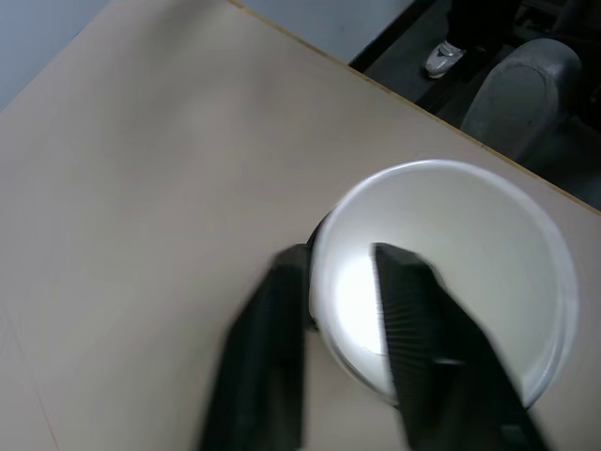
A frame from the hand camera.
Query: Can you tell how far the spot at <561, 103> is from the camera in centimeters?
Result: approximately 37.7 centimeters
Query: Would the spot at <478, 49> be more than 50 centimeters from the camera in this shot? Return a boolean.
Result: true
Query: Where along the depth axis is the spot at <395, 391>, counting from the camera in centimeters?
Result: approximately 8.1 centimeters
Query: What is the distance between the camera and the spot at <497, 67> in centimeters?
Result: approximately 40.1 centimeters
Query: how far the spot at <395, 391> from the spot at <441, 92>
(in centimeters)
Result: approximately 104.0 centimeters
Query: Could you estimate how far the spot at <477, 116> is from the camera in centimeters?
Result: approximately 44.4 centimeters
